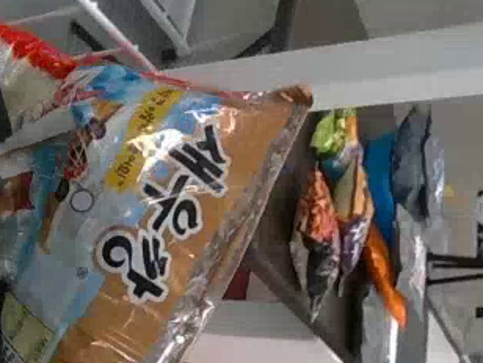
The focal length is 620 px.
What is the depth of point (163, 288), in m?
0.131
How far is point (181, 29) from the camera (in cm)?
205.9
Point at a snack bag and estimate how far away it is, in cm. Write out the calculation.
Pixel: (314, 236)
Endpoints: (315, 168), (315, 316)
Span in the image = 316 - 168 = 148 px
Physical span ≈ 25.9 cm
Depth = focal length * physical span / span in the image = 620 * 25.9 / 148 = 108.5 cm
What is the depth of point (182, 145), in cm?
13.2
